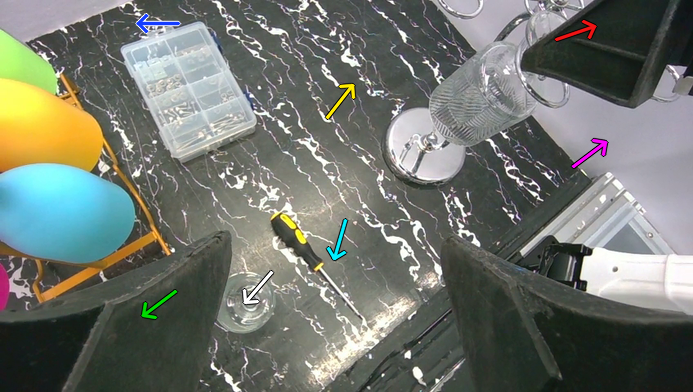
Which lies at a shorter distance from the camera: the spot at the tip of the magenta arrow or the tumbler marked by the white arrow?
The tumbler marked by the white arrow

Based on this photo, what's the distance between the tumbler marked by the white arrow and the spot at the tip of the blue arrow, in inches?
20.5 inches

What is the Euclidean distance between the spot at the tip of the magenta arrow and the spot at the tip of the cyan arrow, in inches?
20.9 inches

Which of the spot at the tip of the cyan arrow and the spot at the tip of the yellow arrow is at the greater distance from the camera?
The spot at the tip of the yellow arrow

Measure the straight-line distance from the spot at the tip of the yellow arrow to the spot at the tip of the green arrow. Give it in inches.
23.5 inches

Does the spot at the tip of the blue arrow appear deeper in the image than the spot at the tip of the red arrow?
Yes

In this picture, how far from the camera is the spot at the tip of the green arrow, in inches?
3.3 inches

